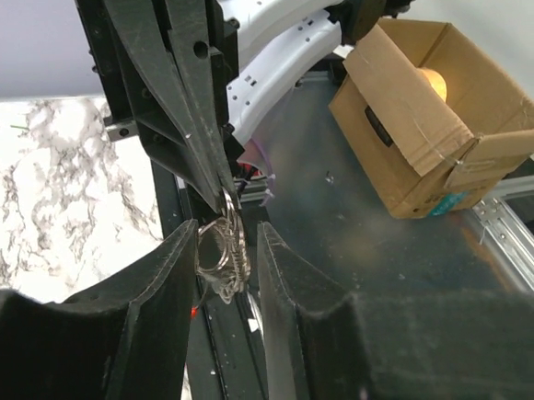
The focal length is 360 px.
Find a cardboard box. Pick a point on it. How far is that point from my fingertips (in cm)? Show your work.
Where the fingertips would meet: at (226, 229), depth ~ 14.9 cm
Cardboard box: at (430, 154), depth ~ 48.3 cm
Ahead = object depth - fingertip depth = 48.3 - 14.9 = 33.4 cm
Right of the fingertips ~ 26.1 cm
Down from the fingertips ~ -5.9 cm
Straight-line distance = sqrt(ahead**2 + right**2 + down**2) = sqrt(33.4**2 + 26.1**2 + (-5.9)**2) = 42.8 cm
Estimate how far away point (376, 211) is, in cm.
60.9
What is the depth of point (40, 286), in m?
0.444
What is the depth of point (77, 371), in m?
0.050
